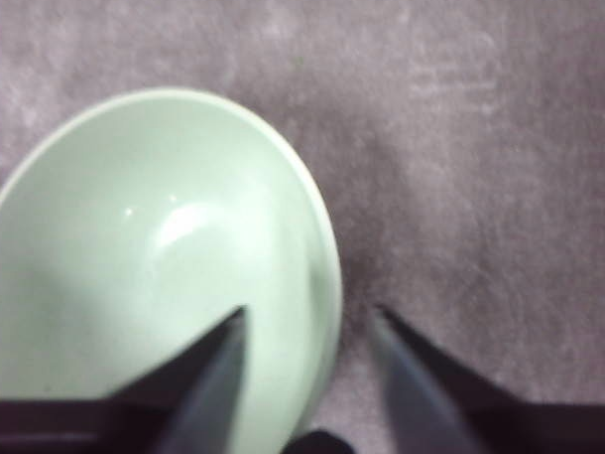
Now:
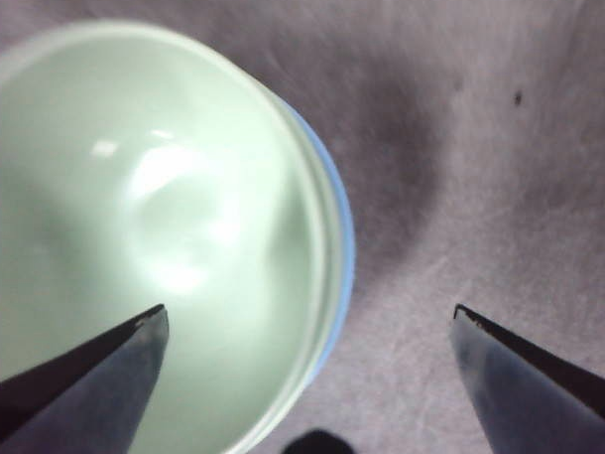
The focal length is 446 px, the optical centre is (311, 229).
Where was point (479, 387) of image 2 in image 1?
on the gripper
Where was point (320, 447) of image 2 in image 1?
out of view
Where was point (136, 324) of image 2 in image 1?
on the gripper
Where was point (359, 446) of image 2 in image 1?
out of view
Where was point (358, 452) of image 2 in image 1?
out of view
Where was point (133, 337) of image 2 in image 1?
on the gripper
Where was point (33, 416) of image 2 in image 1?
on the gripper
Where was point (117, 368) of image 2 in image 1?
on the gripper
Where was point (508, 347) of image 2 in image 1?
on the gripper
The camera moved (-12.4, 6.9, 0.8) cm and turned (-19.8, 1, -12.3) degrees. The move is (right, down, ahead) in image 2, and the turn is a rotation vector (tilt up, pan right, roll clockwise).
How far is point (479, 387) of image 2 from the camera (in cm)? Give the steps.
In image 1: it moves with the camera, so can't triangulate
Estimated depth: about 11.5 cm
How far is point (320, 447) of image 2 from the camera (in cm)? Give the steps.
In image 1: out of view, so can't triangulate
Estimated depth: about 20.9 cm
